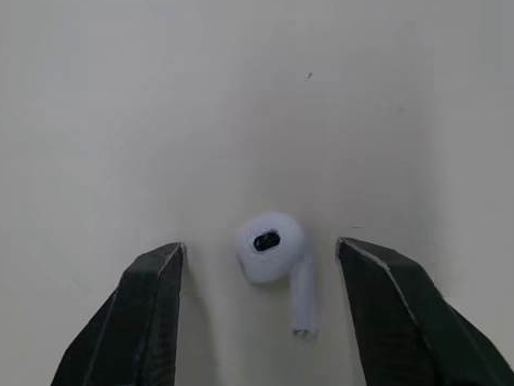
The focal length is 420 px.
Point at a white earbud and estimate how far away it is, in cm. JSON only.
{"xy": [273, 251], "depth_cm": 10.0}
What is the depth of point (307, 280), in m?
0.10
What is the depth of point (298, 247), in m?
0.10
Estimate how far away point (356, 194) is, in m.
0.10
